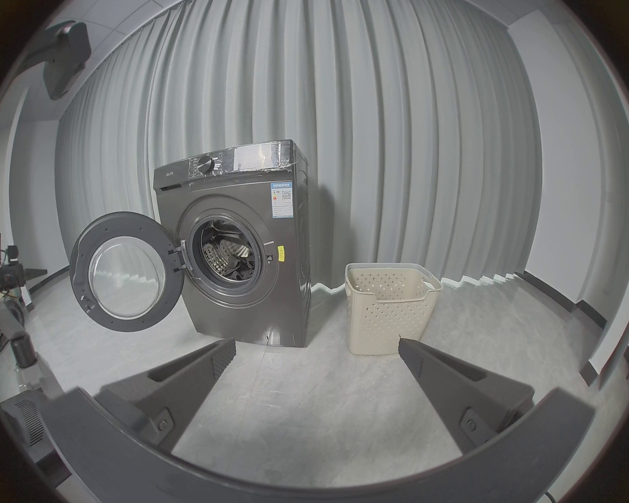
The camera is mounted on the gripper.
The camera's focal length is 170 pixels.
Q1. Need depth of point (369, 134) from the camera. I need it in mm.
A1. Approximately 881 millimeters.

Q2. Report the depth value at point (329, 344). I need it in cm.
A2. 76.8 centimeters from the camera.

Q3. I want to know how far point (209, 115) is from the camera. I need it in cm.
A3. I'd say 83.1 centimeters.

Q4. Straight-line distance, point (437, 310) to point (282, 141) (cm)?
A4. Roughly 121.3 centimeters in a straight line.

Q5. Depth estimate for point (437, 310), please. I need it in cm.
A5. It's roughly 93.2 centimeters from the lens.

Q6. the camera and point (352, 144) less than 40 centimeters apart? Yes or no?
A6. No

